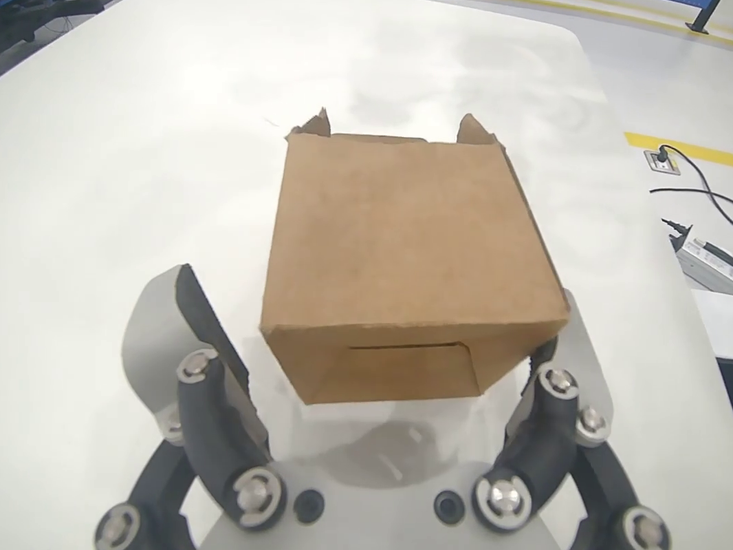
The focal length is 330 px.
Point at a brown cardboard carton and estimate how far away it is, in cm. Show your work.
Position in the image: (411, 277)
Edges: (270, 254), (551, 264)
Apparent size = sqrt((551 - 270)^2 + (264 - 254)^2) = 281 px
Physical size ≈ 8.3 cm
Depth = focal length * physical size / apparent size = 330 * 8.3 / 281 = 9.7 cm
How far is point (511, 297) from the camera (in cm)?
9.0
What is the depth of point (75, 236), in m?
0.186
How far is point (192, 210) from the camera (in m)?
0.203
